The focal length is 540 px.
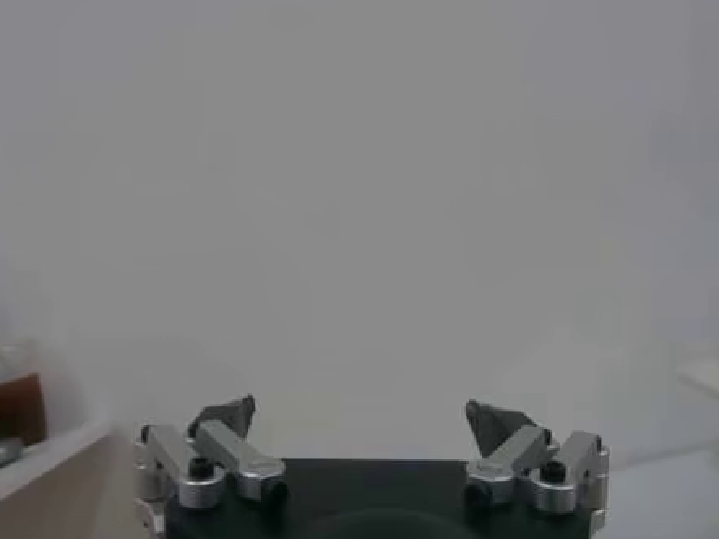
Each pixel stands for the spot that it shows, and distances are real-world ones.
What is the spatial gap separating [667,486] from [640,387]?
11.2 centimetres

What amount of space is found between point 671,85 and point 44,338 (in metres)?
0.82

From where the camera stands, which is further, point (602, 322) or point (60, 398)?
point (60, 398)

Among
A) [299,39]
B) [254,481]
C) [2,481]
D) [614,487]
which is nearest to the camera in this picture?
[254,481]

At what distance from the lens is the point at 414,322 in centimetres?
64.0

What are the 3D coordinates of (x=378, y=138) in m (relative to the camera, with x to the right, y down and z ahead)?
(0.023, -0.155, 0.638)

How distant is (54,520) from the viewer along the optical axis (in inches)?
26.92

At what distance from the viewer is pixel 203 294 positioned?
25.93 inches

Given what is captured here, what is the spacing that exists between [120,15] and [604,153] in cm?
60.9

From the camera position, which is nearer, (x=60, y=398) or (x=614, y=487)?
(x=614, y=487)

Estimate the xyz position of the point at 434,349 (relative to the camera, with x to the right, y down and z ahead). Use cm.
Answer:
(8.8, 9.6, 63.9)

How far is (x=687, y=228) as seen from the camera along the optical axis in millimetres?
614

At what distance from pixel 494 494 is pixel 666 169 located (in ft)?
1.92

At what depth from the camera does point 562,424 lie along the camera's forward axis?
2.071 ft

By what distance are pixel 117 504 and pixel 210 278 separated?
32.2 centimetres

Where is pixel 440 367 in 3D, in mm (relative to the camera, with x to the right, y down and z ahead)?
(96, 117, 639)

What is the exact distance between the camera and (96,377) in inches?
26.49

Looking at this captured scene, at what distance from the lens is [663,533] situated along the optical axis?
48.4cm

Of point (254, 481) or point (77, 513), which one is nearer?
point (254, 481)

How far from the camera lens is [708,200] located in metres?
0.61

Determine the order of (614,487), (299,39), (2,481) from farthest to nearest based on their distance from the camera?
(299,39) → (614,487) → (2,481)

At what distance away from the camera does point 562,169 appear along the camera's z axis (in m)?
0.62

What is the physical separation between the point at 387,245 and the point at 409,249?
0.089ft
